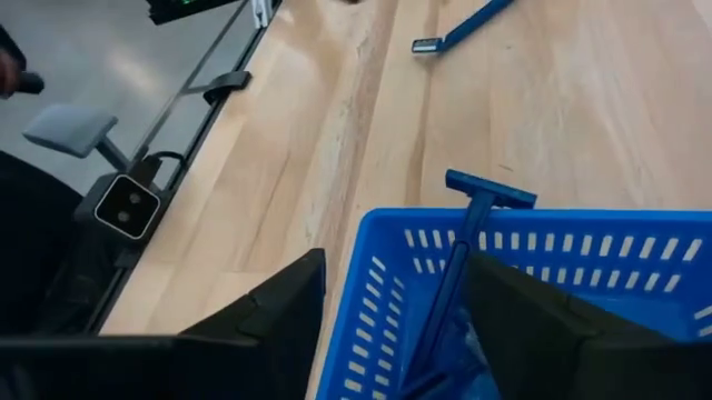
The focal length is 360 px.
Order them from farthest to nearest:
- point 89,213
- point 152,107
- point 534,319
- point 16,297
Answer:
point 152,107, point 16,297, point 89,213, point 534,319

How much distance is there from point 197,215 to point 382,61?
0.221 m

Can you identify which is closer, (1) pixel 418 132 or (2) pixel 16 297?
(1) pixel 418 132

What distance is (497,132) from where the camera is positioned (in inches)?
9.93

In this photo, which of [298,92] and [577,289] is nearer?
[577,289]

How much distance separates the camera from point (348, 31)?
0.400 meters

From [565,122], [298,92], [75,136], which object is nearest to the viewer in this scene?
[565,122]

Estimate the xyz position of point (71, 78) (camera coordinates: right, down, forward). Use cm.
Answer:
(-247.5, -107.1, 307.5)

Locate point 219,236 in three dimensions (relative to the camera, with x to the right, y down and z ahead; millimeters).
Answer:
(-110, 27, 284)

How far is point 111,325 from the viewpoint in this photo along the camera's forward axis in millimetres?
267

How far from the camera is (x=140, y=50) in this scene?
292.9cm

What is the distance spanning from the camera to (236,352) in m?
0.049

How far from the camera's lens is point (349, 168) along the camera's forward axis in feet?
0.918

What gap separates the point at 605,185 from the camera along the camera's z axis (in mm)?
205

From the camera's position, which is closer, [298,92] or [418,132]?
[418,132]

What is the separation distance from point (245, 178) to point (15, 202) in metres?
0.484

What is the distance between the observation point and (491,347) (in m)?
0.088

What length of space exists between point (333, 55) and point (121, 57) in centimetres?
342.0

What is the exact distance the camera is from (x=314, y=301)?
3.47 inches

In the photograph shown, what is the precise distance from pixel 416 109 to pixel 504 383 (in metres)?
0.242

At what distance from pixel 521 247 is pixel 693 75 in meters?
0.184

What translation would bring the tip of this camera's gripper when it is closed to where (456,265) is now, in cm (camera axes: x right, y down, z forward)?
(3.0, 0.7, 3.9)

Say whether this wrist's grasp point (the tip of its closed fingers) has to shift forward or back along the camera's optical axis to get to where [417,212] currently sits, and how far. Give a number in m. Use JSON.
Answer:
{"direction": "forward", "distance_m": 0.062}

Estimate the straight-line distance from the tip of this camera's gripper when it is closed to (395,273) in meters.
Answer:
0.085

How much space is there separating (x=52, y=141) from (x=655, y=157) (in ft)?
2.851

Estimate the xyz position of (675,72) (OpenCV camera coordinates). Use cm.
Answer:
(20.7, -8.4, 23.2)

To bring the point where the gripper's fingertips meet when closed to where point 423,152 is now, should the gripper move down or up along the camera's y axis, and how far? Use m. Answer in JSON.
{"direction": "up", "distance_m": 0.055}
